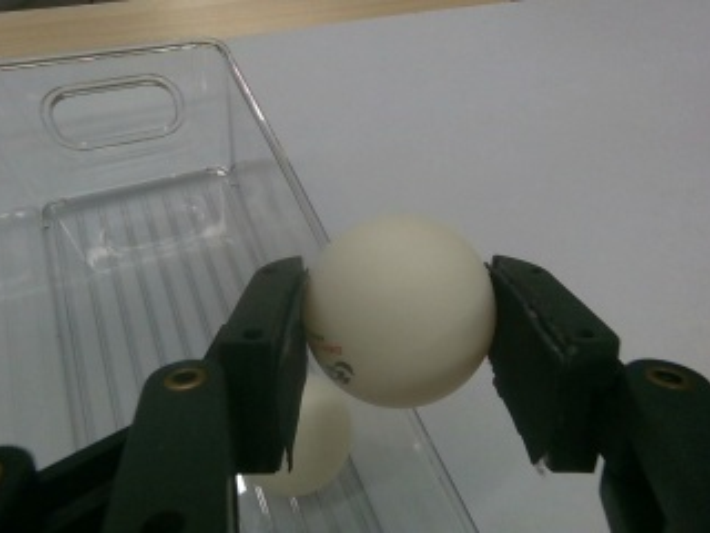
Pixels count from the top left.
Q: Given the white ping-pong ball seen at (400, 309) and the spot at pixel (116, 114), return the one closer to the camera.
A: white ping-pong ball seen at (400, 309)
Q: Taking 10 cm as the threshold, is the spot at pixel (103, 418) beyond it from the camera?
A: yes
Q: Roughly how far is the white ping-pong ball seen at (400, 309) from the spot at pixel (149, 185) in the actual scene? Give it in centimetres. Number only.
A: 21.3
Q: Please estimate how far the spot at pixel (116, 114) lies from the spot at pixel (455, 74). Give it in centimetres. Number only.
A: 22.3
